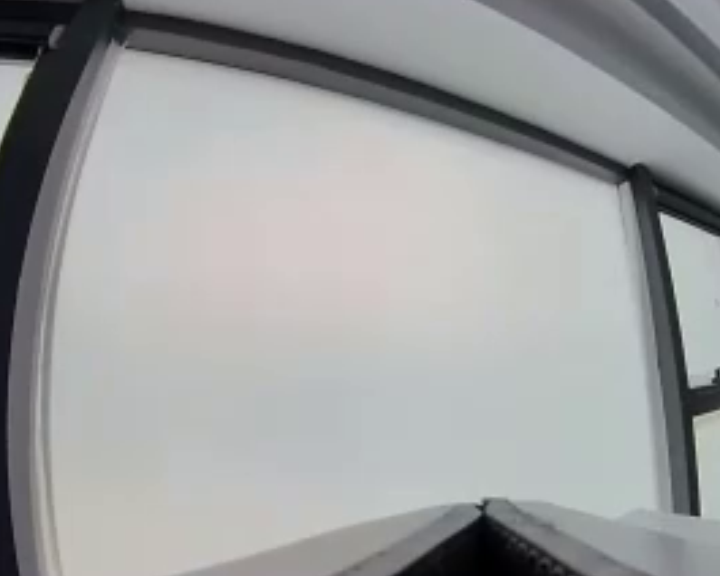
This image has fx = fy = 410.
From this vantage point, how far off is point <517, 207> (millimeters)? I'd say 1101mm.
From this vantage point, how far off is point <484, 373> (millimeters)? I'd say 926mm.
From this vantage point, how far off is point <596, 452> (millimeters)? I'd say 976mm.
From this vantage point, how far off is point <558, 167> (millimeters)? I'd say 1217mm.
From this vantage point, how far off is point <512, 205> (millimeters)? I'd say 1097mm.
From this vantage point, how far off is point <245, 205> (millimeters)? I'd say 853mm.
